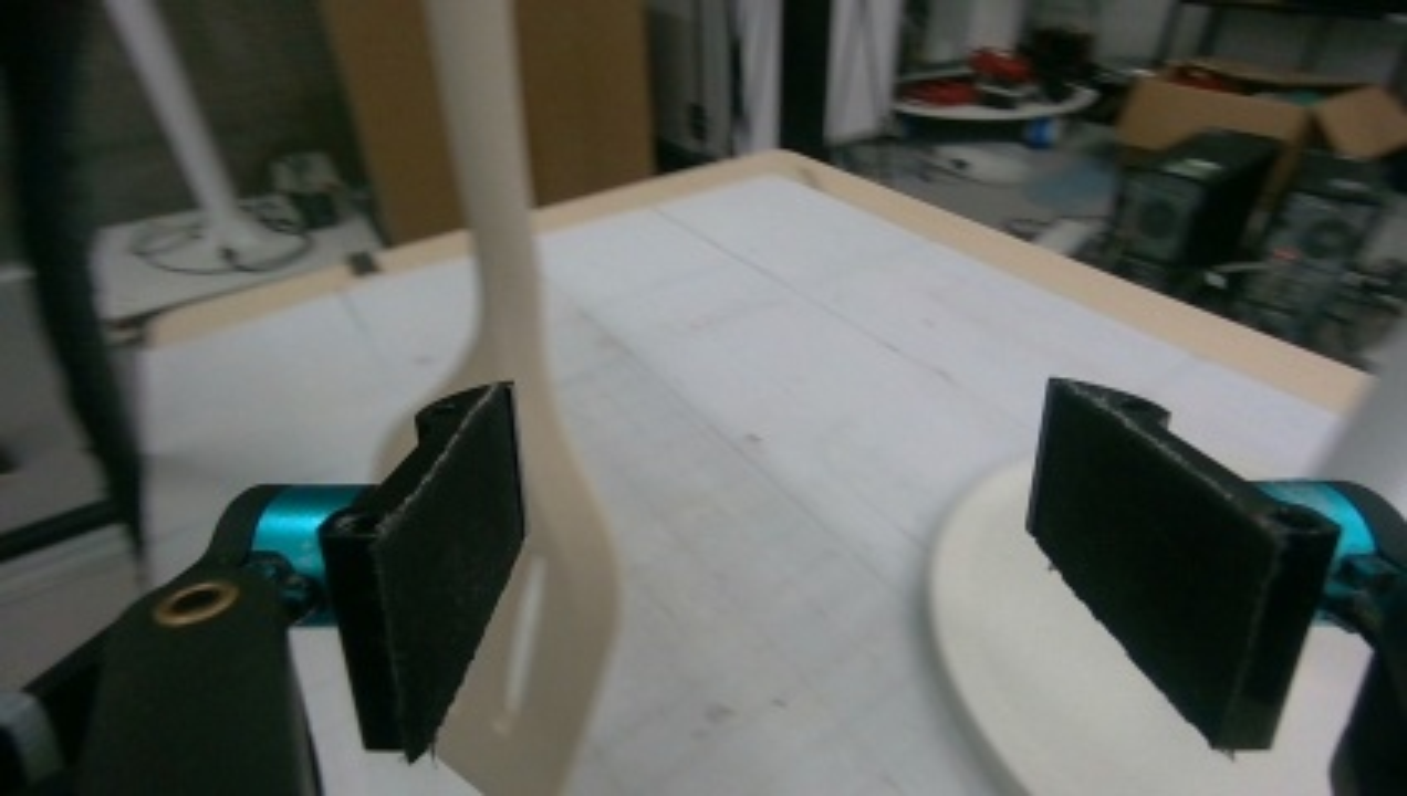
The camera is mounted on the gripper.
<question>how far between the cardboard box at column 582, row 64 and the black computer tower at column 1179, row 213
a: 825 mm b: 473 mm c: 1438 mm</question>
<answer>c: 1438 mm</answer>
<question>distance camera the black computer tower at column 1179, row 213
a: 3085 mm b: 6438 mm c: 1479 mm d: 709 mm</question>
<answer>c: 1479 mm</answer>
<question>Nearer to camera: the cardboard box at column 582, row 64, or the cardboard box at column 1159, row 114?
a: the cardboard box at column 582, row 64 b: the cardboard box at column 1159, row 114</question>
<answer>a: the cardboard box at column 582, row 64</answer>
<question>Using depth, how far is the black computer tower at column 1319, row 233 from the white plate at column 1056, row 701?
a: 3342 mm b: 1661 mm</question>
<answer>b: 1661 mm</answer>
